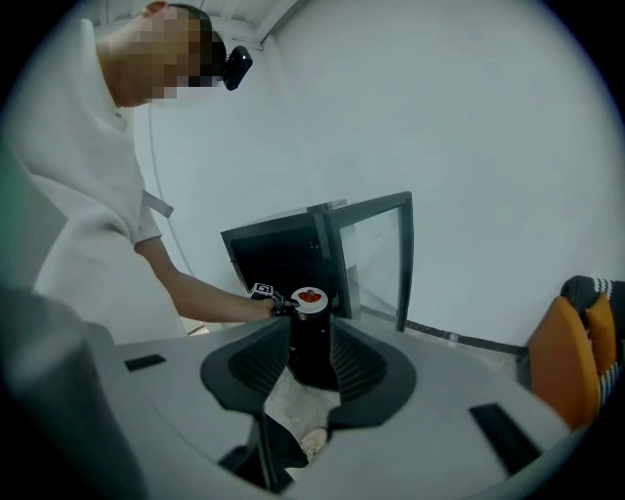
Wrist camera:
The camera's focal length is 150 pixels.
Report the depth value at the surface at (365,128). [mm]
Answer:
583 mm, roughly.
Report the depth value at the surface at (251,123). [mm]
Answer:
768 mm, roughly.
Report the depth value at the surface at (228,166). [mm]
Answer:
809 mm, roughly.
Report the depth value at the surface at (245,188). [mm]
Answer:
878 mm, roughly.
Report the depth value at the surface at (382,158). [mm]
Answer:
610 mm, roughly.
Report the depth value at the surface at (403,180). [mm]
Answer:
592 mm, roughly.
